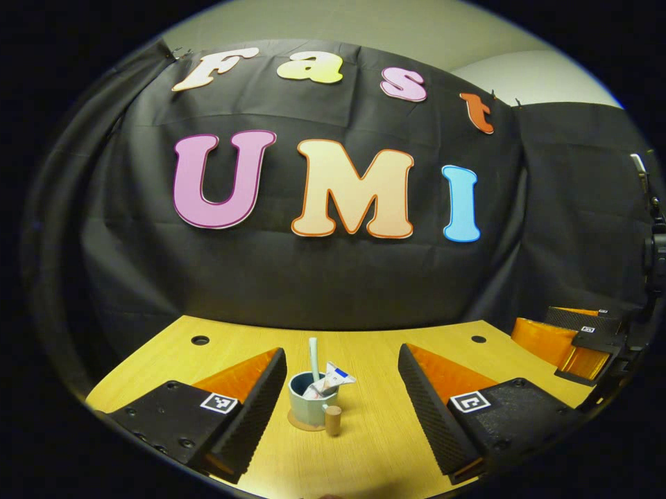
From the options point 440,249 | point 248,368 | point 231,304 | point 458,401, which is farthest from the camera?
point 440,249

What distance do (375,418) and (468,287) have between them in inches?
24.32

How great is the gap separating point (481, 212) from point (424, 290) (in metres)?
0.386

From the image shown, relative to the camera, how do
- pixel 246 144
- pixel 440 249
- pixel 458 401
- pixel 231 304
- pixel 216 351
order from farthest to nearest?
pixel 440 249, pixel 231 304, pixel 246 144, pixel 216 351, pixel 458 401

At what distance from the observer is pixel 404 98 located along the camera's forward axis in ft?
1.895

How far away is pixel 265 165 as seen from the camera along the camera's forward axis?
521 millimetres

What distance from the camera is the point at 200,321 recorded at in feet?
1.799

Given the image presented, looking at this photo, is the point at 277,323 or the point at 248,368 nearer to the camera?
the point at 248,368

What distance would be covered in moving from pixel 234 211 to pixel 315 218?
0.211 meters

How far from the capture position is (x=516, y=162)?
0.703 metres

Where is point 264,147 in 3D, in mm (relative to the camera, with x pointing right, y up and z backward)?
(-182, 302, -508)

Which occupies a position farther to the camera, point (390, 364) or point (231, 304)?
point (231, 304)

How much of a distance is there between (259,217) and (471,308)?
821mm

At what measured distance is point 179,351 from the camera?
389 millimetres

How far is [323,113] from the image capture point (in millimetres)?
537

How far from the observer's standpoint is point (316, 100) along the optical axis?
52.9 centimetres

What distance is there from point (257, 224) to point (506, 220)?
0.927m

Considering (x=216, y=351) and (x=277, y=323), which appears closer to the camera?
(x=216, y=351)

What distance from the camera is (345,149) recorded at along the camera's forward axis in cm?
55.7

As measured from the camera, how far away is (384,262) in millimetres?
614

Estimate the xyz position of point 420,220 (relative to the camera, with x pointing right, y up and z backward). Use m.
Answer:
(0.260, 0.101, -0.620)

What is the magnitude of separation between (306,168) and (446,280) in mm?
580

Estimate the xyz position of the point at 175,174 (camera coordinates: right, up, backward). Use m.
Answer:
(-0.436, 0.234, -0.467)
